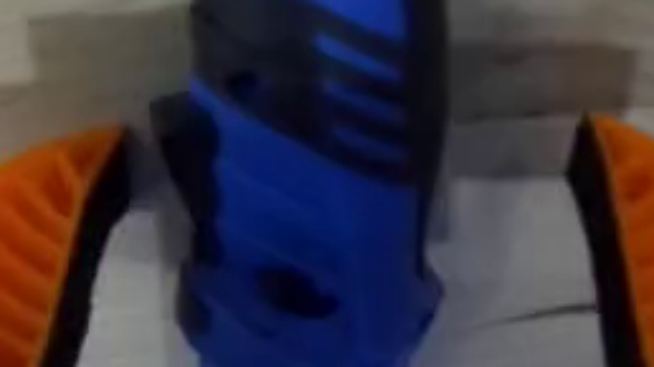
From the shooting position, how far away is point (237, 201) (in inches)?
7.13

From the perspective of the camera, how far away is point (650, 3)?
196 mm

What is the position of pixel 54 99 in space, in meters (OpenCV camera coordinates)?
(-0.058, -0.018, 0.195)

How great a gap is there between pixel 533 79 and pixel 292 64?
68mm

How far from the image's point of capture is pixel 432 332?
24.1cm

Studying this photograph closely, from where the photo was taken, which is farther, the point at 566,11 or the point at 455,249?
the point at 455,249

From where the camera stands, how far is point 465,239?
226 millimetres

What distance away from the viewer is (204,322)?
20.7 centimetres

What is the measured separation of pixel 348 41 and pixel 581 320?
12.4 centimetres

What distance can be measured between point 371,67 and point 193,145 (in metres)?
0.05

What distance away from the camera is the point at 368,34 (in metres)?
0.15

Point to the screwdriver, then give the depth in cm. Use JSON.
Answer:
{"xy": [300, 99], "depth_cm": 16.1}

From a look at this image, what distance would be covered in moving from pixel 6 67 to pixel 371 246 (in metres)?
0.08

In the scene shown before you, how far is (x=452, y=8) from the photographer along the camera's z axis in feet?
0.63

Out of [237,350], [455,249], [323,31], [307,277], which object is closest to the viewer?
[323,31]

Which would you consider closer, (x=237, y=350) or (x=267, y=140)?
(x=267, y=140)

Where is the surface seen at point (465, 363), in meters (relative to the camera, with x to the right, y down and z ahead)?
(0.036, 0.047, 0.249)

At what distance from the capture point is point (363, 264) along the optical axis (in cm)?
17.8
